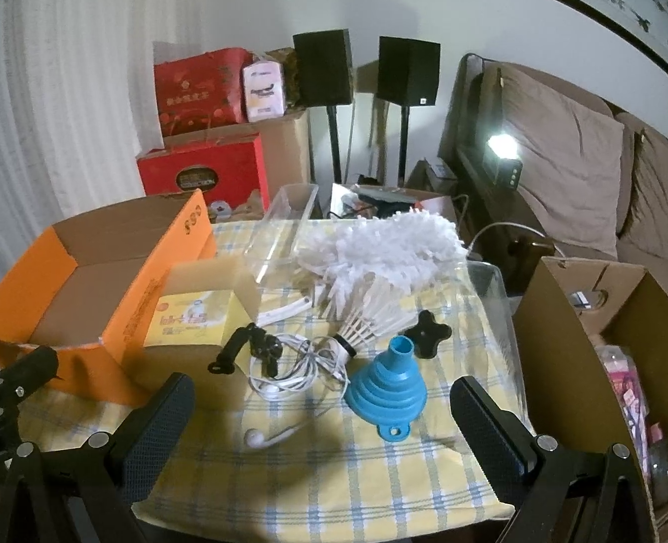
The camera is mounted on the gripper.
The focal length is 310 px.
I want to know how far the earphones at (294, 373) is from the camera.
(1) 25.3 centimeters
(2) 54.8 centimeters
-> 1
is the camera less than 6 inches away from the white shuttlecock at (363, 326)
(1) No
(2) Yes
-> 1
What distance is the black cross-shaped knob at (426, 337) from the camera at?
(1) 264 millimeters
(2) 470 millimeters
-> 1
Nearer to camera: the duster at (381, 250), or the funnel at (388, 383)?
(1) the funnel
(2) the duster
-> 1
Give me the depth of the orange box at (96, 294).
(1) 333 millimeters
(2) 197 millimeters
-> 1
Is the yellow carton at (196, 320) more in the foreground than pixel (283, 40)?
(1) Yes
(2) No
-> 1
